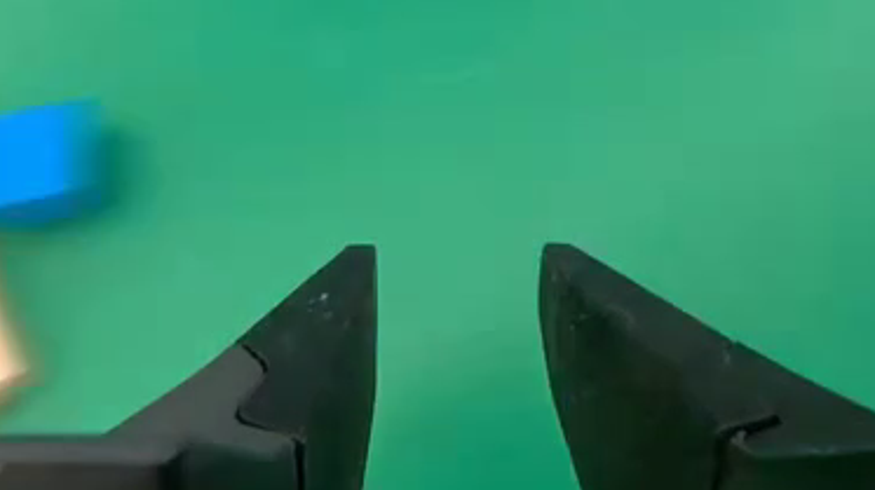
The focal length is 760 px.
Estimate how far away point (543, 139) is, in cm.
23.6
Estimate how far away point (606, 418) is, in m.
0.081
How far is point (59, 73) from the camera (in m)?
0.256
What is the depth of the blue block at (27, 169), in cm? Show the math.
True size ≈ 3.5 cm
Opposite edges: (17, 110), (36, 223)
Apparent size = √((36 - 17)² + (223 - 110)²) = 115 px
Depth = focal length · true size / apparent size = 760 · 3.5 / 115 = 23.1 cm
